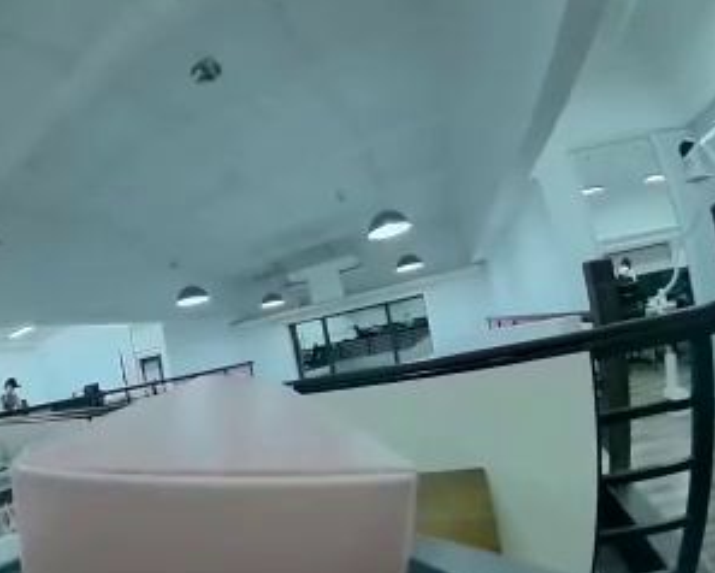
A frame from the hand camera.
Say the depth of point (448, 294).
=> Around 7.04 m
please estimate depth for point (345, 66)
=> Around 3.31 m
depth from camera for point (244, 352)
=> Around 6.98 m
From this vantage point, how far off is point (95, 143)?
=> Around 2.91 m
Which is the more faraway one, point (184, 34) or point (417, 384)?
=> Point (184, 34)
